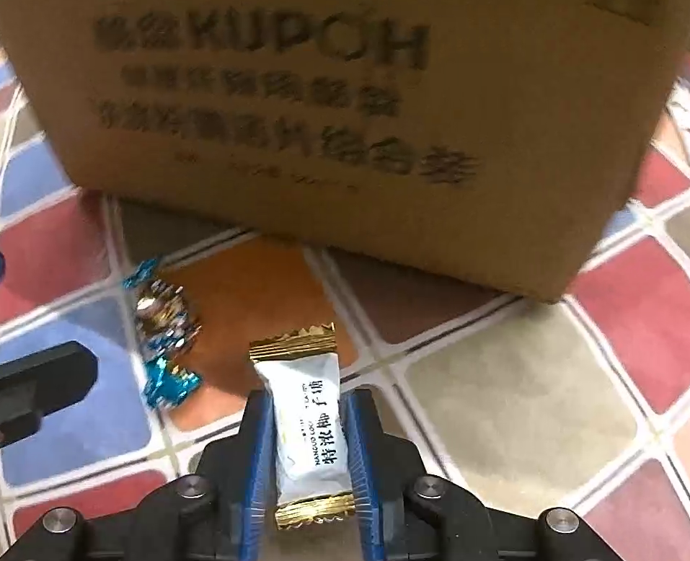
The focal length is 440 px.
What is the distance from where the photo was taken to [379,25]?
86mm

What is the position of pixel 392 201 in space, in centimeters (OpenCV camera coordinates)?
(1.4, -2.4, 13.2)

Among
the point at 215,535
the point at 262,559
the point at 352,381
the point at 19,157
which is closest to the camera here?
the point at 215,535

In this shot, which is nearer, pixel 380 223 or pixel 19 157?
pixel 380 223

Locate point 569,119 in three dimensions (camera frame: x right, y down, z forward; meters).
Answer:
(0.052, -0.036, 0.088)

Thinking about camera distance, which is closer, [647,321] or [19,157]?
[647,321]

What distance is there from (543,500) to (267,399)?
0.089 metres

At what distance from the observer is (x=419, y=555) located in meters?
0.062

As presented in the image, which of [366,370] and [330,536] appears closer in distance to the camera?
[330,536]

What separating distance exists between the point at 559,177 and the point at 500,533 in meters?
0.083

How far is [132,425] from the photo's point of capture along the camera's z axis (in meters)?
0.129

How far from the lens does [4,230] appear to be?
181mm

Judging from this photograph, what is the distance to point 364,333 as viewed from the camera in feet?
0.485

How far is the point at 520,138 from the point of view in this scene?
0.097 metres

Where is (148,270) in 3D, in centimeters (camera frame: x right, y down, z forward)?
(-7.4, -0.4, 15.7)

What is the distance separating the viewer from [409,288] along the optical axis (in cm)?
15.8

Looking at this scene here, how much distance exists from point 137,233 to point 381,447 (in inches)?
5.57

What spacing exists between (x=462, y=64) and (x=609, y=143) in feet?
0.130

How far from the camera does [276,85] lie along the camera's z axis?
107 mm

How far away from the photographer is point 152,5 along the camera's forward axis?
0.093m

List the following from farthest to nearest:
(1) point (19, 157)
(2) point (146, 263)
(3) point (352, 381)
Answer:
(1) point (19, 157)
(2) point (146, 263)
(3) point (352, 381)

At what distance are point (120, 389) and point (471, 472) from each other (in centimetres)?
11.8

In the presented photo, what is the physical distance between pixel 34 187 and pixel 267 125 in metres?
0.169
